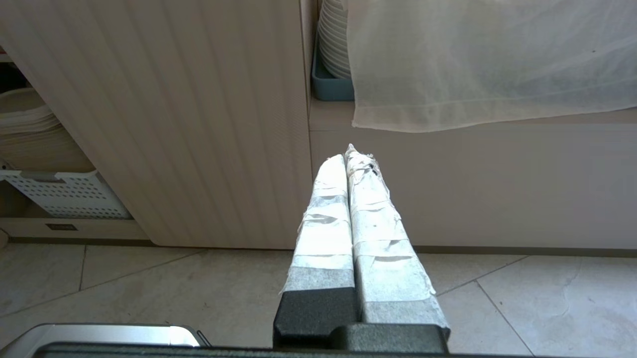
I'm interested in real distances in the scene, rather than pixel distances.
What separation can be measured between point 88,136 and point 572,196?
2.876 ft

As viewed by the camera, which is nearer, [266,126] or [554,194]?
[266,126]

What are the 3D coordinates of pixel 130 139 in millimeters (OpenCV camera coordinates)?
(-314, -72, 530)

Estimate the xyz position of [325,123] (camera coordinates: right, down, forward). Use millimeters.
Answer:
(12, -94, 507)

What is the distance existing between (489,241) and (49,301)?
3.398 ft

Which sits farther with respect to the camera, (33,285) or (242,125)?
(33,285)

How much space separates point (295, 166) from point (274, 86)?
157 mm

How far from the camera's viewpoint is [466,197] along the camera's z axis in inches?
24.02

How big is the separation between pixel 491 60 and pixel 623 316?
0.637 metres

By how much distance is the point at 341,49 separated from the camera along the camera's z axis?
49.5cm

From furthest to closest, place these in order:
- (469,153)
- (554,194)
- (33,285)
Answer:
(33,285)
(554,194)
(469,153)

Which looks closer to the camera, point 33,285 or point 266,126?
point 266,126

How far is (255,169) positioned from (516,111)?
0.434 m

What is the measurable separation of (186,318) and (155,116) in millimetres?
459

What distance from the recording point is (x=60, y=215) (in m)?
0.780

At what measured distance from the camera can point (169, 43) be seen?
401 mm

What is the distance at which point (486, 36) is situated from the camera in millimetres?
439

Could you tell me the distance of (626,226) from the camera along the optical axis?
65.5 centimetres

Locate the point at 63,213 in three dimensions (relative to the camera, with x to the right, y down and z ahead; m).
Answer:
(-0.624, 0.074, 0.775)

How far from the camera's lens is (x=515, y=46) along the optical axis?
0.445m

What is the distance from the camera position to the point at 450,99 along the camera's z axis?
0.472 m

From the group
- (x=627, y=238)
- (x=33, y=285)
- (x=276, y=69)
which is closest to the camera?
(x=276, y=69)

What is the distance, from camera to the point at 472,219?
660 mm
